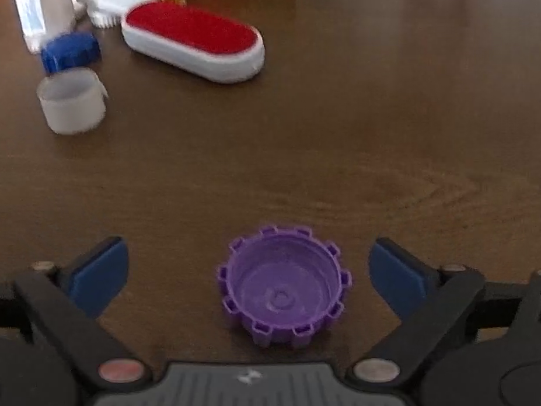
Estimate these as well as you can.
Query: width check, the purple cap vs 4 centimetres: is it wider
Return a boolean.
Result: True
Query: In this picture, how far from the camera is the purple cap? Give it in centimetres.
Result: 17.5
